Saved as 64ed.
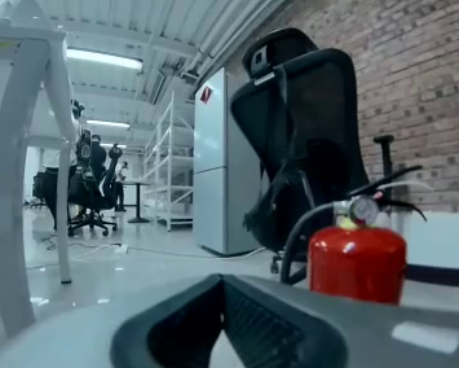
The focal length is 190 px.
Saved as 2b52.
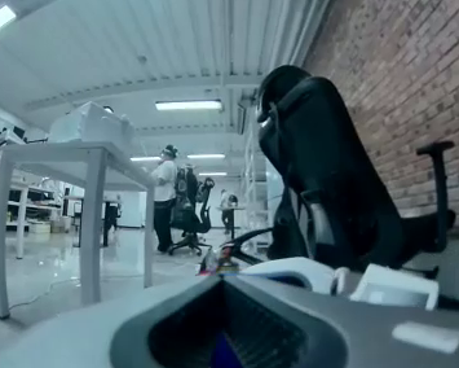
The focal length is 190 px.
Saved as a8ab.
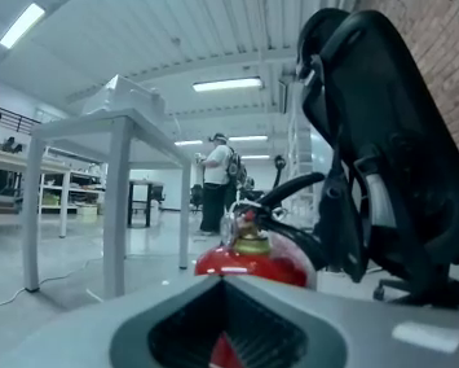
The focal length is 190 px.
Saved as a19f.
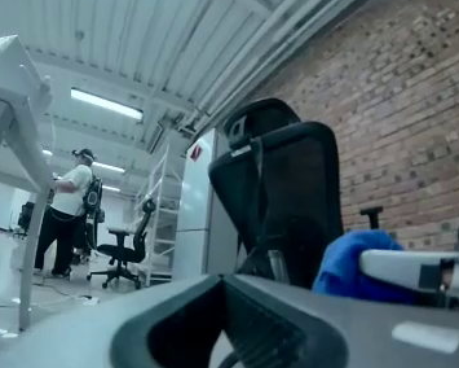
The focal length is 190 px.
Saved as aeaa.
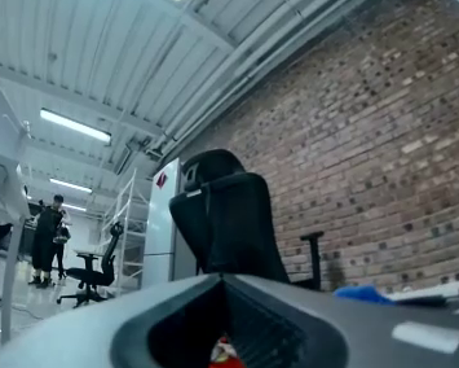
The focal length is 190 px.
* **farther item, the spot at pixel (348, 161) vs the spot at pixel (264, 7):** The spot at pixel (264, 7).
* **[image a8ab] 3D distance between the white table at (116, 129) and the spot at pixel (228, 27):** 266 cm.
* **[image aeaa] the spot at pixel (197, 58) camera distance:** 211 cm.
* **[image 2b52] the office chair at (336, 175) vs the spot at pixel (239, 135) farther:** The spot at pixel (239, 135).
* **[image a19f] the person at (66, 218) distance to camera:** 160 cm.
